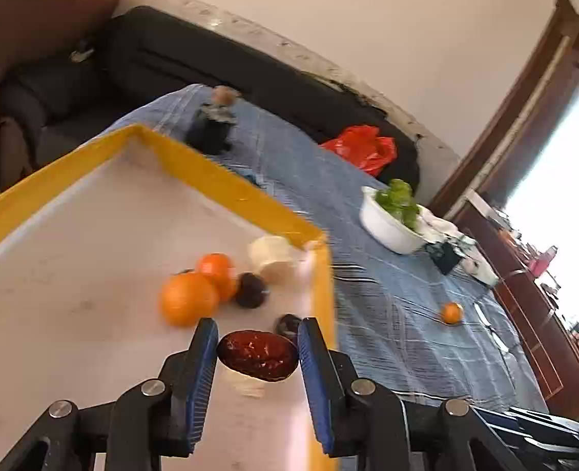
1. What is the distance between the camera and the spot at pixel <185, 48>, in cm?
128.5cm, roughly.
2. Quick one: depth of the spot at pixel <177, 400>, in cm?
It's 7.0cm away.
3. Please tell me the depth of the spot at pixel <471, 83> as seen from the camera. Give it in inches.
It's roughly 63.4in from the lens.
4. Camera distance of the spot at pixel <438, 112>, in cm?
Somewhere near 174.2cm.
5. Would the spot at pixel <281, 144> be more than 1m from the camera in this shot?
No.
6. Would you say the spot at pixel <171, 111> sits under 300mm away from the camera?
No.
